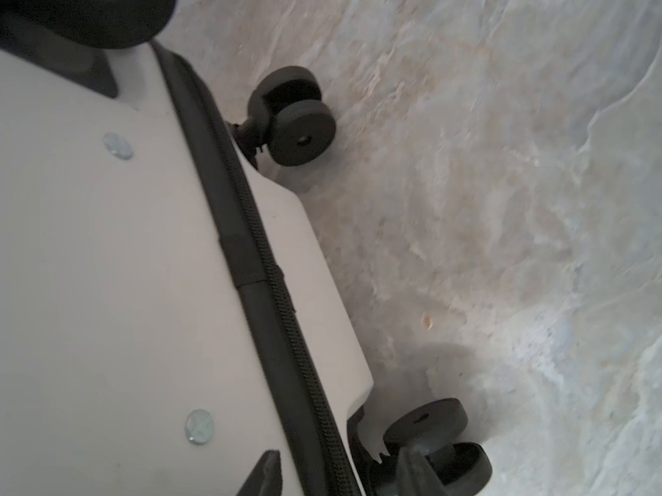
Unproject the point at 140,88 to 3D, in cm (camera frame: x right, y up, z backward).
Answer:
(-9.4, 7.3, -17.1)

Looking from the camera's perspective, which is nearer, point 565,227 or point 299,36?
point 565,227

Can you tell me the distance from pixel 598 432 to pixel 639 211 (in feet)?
0.440

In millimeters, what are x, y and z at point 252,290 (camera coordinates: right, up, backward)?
(-38, -20, -161)

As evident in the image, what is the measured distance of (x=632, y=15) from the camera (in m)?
0.216

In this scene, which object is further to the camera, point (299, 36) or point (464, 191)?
point (299, 36)

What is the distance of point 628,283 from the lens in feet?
0.657

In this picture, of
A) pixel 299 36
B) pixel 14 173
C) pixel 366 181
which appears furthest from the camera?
pixel 299 36

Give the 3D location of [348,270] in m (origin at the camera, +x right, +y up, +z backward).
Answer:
(0.015, -0.019, -0.279)

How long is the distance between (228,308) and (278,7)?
30.9cm

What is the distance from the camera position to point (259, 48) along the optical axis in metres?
0.344

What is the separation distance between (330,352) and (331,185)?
0.462 ft

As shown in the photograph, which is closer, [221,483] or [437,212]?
[221,483]

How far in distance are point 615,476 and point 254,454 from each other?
22.7 centimetres

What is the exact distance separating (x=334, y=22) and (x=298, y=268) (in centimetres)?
22.0

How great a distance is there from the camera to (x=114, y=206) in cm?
12.4

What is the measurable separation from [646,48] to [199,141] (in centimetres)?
28.0

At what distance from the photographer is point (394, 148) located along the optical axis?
0.273 meters

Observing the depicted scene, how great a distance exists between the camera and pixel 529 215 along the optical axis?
0.227 meters

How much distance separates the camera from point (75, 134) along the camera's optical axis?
12.6 cm

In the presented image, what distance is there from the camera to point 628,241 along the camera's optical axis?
203 mm

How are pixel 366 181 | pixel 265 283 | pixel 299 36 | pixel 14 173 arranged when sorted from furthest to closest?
pixel 299 36
pixel 366 181
pixel 265 283
pixel 14 173

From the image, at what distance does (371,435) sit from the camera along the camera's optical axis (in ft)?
0.833
